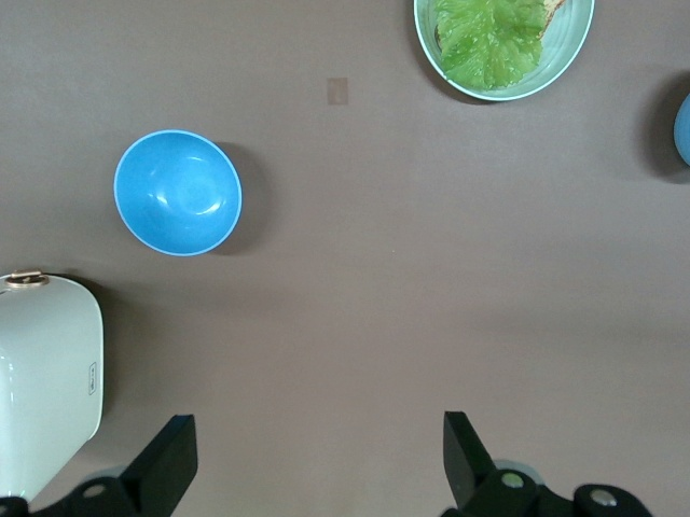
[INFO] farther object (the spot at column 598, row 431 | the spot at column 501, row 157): spot at column 598, row 431
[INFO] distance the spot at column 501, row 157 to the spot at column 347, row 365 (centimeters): 33.0
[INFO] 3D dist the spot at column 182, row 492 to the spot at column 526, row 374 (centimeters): 53.7
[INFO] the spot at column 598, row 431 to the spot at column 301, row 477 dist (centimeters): 43.8
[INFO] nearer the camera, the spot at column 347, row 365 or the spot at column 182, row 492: spot at column 182, row 492
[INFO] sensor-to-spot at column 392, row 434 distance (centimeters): 59.0
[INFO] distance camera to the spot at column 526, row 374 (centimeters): 57.6
